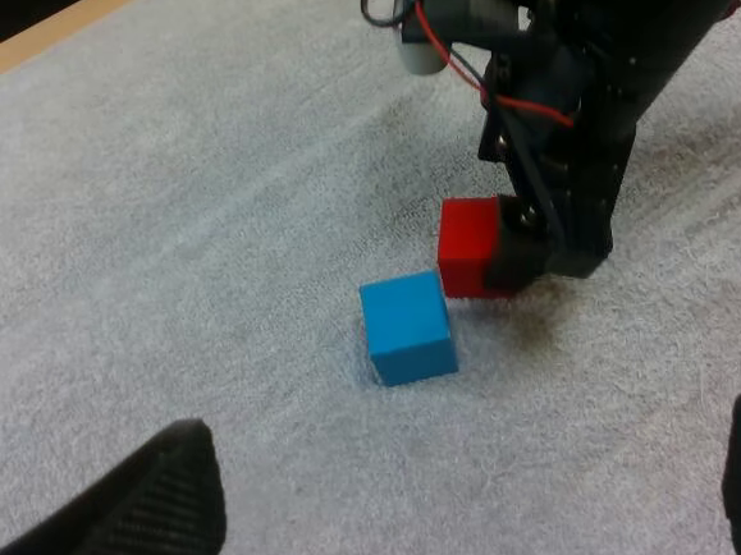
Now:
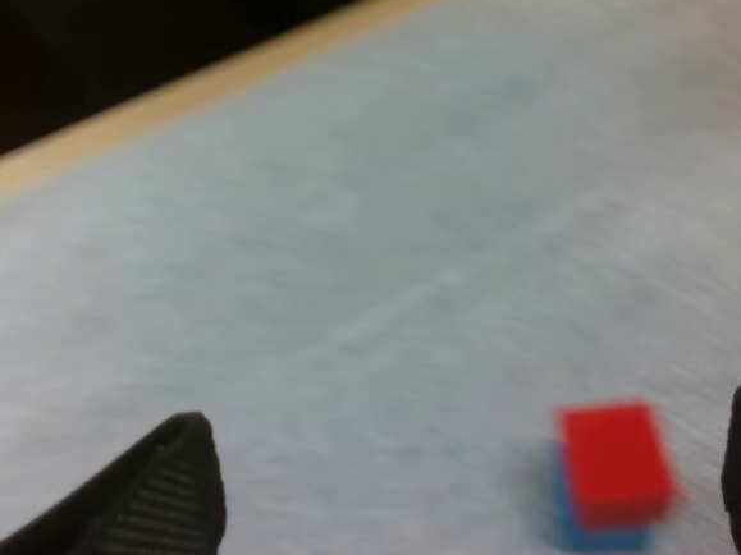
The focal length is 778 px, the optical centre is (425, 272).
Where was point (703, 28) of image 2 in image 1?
out of view
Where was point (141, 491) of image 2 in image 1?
on the gripper
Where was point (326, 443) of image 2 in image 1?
[173, 337]
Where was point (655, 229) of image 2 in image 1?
[466, 104]
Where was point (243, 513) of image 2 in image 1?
[98, 412]
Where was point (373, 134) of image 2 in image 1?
[196, 54]
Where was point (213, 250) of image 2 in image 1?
[46, 182]
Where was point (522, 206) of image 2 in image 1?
[344, 100]
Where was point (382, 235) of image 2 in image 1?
[212, 146]
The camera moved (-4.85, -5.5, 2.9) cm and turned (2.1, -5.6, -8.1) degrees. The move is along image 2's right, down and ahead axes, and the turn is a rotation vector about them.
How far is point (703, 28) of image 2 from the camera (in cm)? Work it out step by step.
Match in image 1: out of view, so can't triangulate
Estimated depth ≈ 55.2 cm
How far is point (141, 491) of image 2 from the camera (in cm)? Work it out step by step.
Match in image 1: it moves with the camera, so can't triangulate
Estimated depth ≈ 7.9 cm
